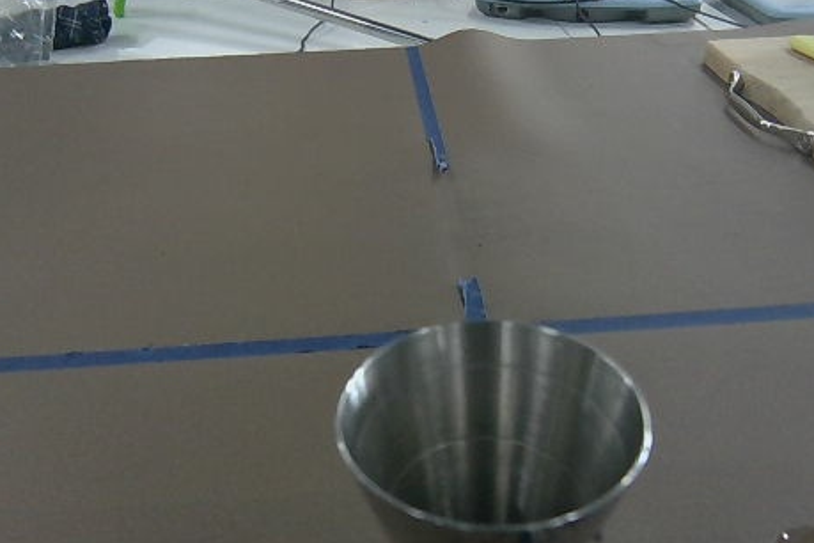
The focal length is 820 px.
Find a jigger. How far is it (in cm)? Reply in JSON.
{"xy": [492, 437], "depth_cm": 14.5}
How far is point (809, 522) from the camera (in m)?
0.249
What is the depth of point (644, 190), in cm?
44.0
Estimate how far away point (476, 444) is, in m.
0.146
